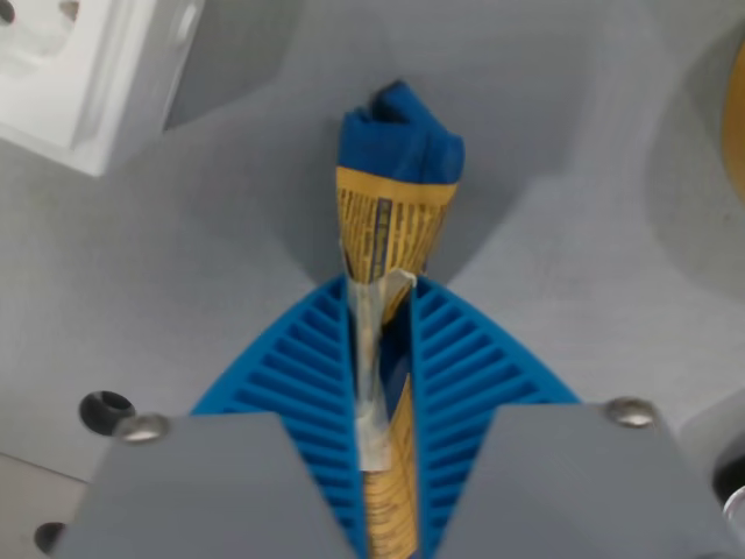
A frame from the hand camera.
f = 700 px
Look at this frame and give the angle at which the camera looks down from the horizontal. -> 64 deg.
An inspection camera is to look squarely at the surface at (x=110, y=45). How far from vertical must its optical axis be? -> 31 deg.
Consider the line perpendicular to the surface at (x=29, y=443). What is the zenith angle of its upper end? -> 0 deg.
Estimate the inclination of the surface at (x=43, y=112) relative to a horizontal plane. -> 4 deg.
